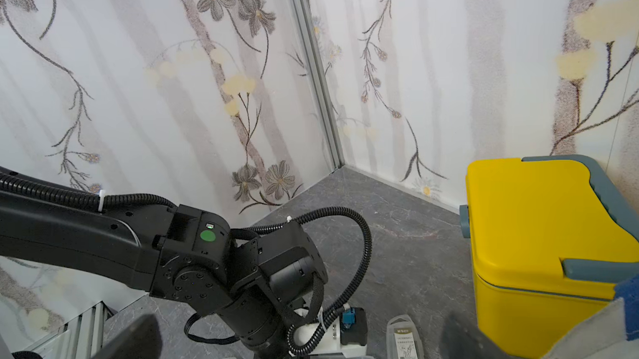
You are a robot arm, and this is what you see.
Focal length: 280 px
### State which side of the image the long white label at pixel 407,340 should be moved toward to align with the gripper.
left

### Someone wants to drag the long white label at pixel 407,340 to the box at pixel 560,238. Do they drag it right or left in the picture?
right

### If we drive the gripper forward 3.3 inches, do the fingertips go past the point where they'd be even with the box at pixel 560,238?
no

### The box at pixel 560,238 remains still. In the picture, must the long white label at pixel 407,340 travel down or up to get to it?
up

